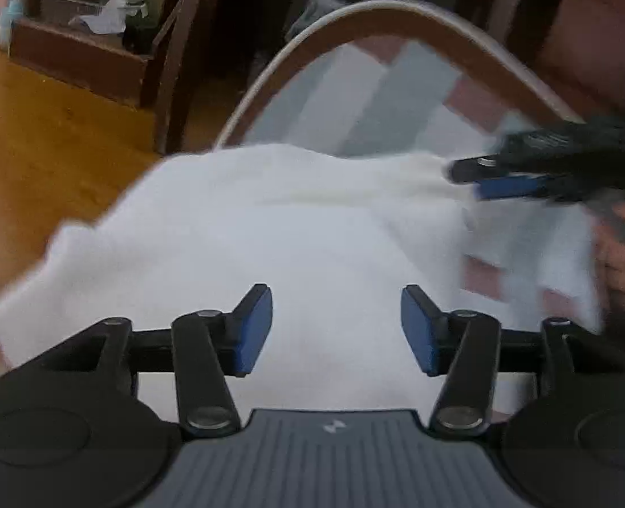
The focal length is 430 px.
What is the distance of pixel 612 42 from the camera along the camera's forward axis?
42.9 centimetres

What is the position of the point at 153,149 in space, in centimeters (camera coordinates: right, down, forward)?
(-20.9, -13.3, 51.7)

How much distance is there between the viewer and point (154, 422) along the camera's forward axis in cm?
6.5

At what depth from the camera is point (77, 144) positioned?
1.491 feet

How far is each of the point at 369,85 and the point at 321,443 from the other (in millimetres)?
406

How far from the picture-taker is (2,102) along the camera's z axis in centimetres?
46.2

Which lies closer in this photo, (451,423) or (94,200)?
(451,423)

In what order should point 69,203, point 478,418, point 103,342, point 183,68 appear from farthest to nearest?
1. point 183,68
2. point 69,203
3. point 103,342
4. point 478,418

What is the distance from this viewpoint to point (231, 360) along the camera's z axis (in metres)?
0.100

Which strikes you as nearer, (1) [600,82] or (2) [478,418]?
(2) [478,418]

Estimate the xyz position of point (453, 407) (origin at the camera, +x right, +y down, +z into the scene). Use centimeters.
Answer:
(2.4, 2.7, 6.8)

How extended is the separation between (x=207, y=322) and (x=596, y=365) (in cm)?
9.3

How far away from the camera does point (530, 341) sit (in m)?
0.088

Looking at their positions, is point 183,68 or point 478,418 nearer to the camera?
point 478,418

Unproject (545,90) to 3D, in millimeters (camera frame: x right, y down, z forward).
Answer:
(252, -173, 388)

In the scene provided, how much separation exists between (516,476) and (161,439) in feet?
0.178

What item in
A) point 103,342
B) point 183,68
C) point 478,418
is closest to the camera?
point 478,418

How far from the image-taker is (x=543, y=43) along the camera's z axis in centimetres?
46.4

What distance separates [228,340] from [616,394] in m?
0.086

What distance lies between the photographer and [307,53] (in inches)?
16.39

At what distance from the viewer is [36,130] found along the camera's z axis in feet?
1.455

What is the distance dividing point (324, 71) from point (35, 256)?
328mm

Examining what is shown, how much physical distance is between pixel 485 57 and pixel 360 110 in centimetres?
14.3
